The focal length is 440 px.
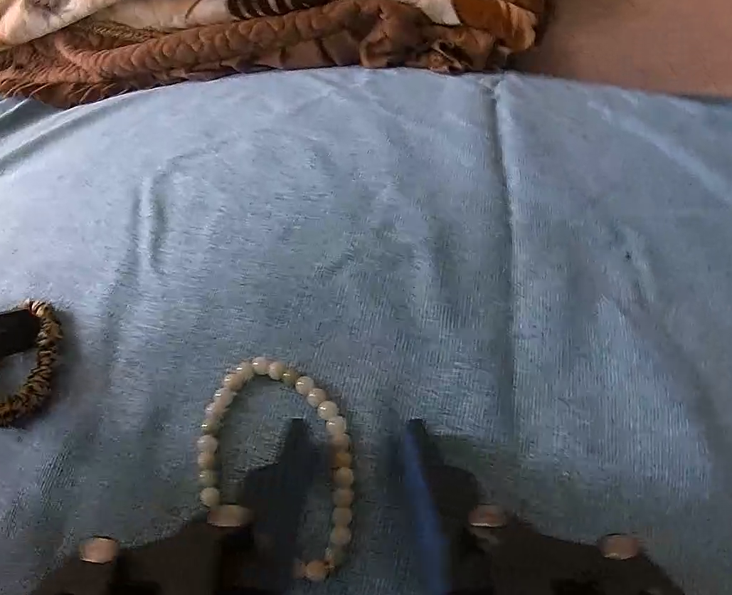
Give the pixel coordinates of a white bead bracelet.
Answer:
(343, 478)

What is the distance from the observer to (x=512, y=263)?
16.2cm

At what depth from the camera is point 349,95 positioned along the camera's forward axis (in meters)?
0.266

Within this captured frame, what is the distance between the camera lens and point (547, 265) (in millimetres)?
160

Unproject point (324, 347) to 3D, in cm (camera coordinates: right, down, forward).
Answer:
(-1.4, 1.6, 14.3)

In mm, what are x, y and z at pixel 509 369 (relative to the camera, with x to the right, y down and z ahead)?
(46, 23, 134)

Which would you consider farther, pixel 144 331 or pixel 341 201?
pixel 341 201

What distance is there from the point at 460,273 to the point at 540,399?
0.183ft

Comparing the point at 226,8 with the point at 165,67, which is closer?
the point at 226,8

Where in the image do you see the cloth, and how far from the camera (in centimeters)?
(573,255), 16.2 centimeters

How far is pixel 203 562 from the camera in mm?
61

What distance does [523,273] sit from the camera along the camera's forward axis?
15.8 centimetres

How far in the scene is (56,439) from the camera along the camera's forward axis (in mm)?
122

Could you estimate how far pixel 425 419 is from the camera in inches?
4.94

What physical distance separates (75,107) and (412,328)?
1.369 feet

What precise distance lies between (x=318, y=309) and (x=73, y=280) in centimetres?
12.2

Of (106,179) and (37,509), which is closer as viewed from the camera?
(37,509)

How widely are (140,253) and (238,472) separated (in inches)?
4.52

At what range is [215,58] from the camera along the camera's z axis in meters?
0.312
